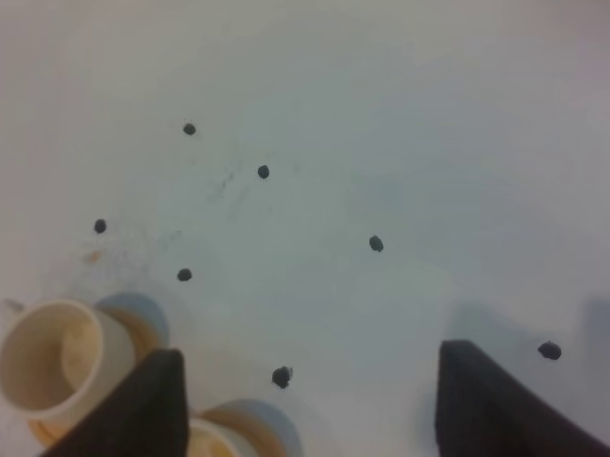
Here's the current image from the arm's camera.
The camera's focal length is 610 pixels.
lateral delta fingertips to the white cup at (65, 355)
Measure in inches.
4.4 to the left
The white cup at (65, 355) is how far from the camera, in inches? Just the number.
12.5
